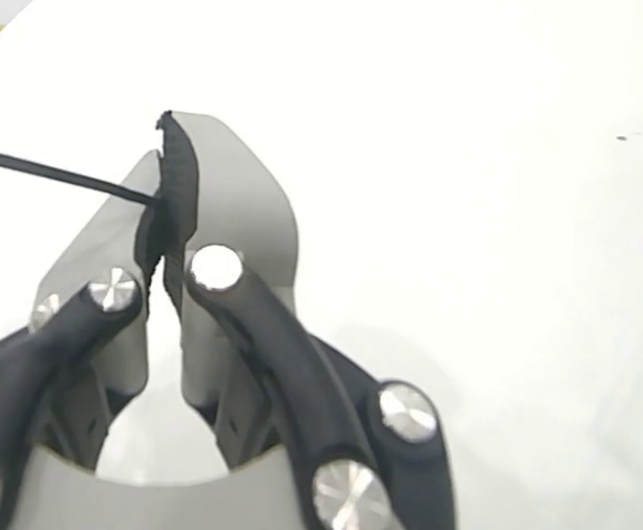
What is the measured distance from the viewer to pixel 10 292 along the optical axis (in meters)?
0.294

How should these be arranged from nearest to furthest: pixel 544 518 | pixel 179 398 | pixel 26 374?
pixel 26 374 < pixel 544 518 < pixel 179 398

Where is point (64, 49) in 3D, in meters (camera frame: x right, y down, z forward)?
(-0.235, -0.195, 0.391)

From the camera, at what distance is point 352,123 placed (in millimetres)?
291

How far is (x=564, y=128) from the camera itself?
0.261 metres

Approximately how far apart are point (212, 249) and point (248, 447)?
3.1 centimetres

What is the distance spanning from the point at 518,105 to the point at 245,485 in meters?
0.255

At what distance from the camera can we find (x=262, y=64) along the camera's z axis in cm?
32.8

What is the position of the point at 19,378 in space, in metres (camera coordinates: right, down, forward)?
(-0.043, 0.016, 0.068)

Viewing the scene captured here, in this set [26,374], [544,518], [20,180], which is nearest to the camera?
[26,374]

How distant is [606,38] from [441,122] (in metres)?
0.090

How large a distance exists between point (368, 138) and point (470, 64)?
72 millimetres

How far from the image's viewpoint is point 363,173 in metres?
0.277

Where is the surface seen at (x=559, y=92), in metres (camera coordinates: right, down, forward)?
(0.116, -0.090, 0.269)

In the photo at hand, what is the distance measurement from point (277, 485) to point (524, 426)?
16.9cm

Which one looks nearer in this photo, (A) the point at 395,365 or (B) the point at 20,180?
(A) the point at 395,365

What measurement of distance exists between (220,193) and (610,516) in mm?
176

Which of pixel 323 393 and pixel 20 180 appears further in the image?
pixel 20 180

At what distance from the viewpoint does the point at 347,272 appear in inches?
10.12

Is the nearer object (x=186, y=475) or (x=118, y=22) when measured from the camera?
(x=186, y=475)

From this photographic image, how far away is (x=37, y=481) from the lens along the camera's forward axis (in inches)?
2.49

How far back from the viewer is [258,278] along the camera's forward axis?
0.085 meters

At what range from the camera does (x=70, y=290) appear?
7.9cm
